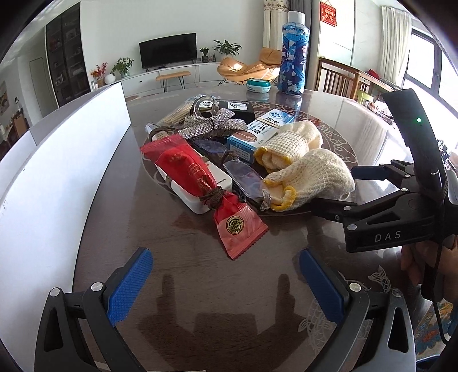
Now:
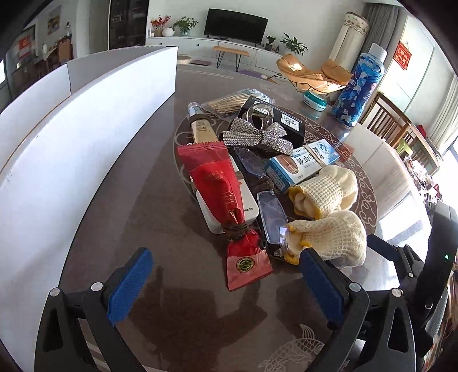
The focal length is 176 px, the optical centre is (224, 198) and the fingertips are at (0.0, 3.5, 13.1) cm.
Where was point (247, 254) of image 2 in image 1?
[232, 213]
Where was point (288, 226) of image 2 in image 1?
[263, 181]
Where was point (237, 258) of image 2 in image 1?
[224, 221]
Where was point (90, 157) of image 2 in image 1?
[71, 188]
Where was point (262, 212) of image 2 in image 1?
[234, 176]
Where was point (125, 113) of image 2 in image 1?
[92, 148]
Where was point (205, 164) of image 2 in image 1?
[166, 151]
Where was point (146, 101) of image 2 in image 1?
[108, 135]
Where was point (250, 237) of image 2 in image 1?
[229, 198]
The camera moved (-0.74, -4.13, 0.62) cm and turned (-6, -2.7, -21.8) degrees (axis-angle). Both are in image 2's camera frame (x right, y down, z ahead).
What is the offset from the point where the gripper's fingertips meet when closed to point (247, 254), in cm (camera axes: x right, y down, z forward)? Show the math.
Match in image 1: (232, 213)
Lens distortion: small
Corrected for the turn = (232, 213) rotated by (6, 2.7, 21.8) degrees = (237, 198)
Parallax in y = 198 - 254 = -56 px
Pixels from centre = 198 - 198 = 0 px
Depth = (focal length * move down - pixels from centre * move ahead) / parallax = (176 * (-4.13) - 0 * 0.62) / (-56) = (-726.88 - 0) / (-56) = -726.88 / (-56) = 13.0 cm
Right of the camera ≈ 1.8 cm
Down from the camera ≈ 4.3 cm
From the fingertips = (right, down, depth) - fingertips = (1.8, 4.3, 13.0) - (0.0, 3.5, 13.1) = (1.8, 0.8, -0.1) cm
Between the fingers? yes
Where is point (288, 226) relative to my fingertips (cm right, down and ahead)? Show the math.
Match in image 1: (263, 181)
Lens distortion: small
Corrected for the turn = (263, 181) rotated by (6, 2.7, 21.8) degrees = (279, 180)
Parallax in y = 180 - 226 = -46 px
Pixels from centre = 180 - 198 = -18 px
Depth = (focal length * move down - pixels from centre * move ahead) / parallax = (176 * (-4.13) - (-18) * 0.62) / (-46) = (-726.88 - (-11.16)) / (-46) = -715.72 / (-46) = 15.6 cm
Right of the camera ≈ 6.0 cm
Down from the camera ≈ 2.6 cm
From the fingertips = (right, down, depth) - fingertips = (6.0, 2.6, 15.6) - (0.0, 3.5, 13.1) = (6.0, -0.9, 2.5) cm
Between the fingers? no
